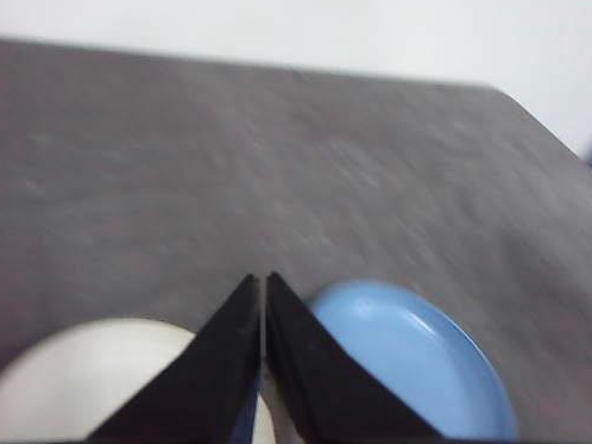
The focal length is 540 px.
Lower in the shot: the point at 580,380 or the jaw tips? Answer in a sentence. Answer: In the shot, the point at 580,380 appears lower than the jaw tips.
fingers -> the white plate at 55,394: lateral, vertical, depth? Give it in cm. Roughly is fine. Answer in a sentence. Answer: To touch the white plate at 55,394, the robot must shift its gripper 15 centimeters left, 22 centimeters down and 19 centimeters forward.
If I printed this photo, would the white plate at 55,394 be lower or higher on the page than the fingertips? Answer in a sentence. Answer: In the photo, the white plate at 55,394 appears lower than the fingertips.
